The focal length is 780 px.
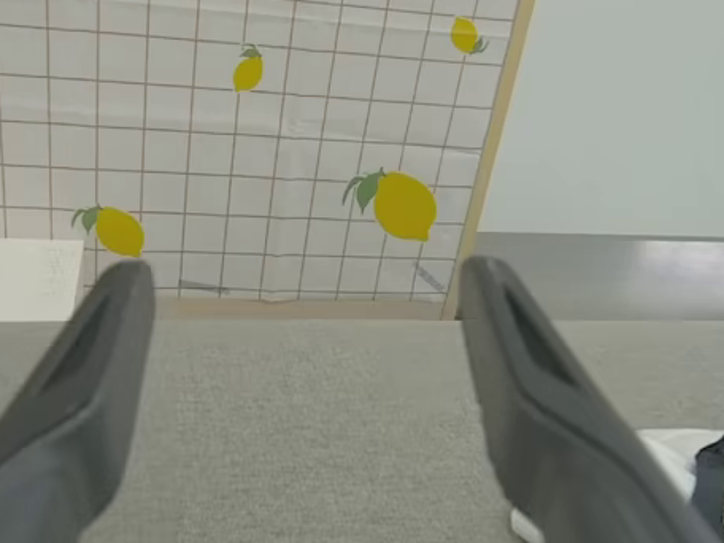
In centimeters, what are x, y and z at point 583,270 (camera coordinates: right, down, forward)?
(33.0, -0.4, 123.2)

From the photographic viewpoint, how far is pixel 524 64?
1035 mm

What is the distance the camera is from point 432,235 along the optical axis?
936mm

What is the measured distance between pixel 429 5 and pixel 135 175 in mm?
352

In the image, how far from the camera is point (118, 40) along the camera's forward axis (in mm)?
732

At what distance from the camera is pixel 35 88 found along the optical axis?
0.736 meters

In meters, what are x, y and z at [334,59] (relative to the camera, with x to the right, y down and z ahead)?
(-0.030, -0.219, 0.797)

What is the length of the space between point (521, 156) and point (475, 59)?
11.74 inches

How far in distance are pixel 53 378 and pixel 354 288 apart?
2.830 feet

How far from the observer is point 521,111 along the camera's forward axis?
1071 millimetres

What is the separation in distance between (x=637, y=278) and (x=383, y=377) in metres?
0.991

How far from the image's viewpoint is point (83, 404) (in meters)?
0.084

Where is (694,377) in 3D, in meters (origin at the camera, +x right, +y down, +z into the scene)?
(0.164, 0.052, 0.412)

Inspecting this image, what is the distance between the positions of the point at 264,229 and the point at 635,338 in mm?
516

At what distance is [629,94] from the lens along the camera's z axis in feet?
3.609

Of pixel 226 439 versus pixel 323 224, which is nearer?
pixel 226 439

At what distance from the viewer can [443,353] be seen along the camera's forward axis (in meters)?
0.383

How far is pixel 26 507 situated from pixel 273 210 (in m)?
0.806

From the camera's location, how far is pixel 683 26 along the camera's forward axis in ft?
3.503
